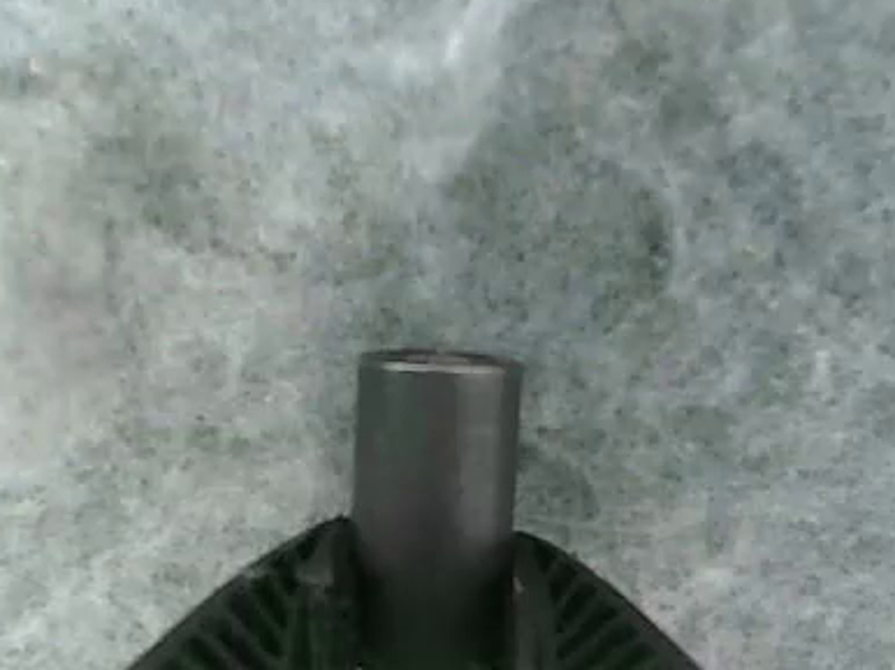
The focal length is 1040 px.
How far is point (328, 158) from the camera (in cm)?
12.5
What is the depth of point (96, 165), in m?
0.126
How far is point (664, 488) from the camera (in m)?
0.133
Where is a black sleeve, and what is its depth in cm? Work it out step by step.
Pixel: (434, 448)
Endpoints: (351, 509), (511, 520)
Size in pixels = √((511 − 351)² + (520 − 509)²) = 160 px
True size ≈ 1.8 cm
Distance = focal length × true size / size in pixels = 1040 × 1.8 / 160 = 11.7 cm
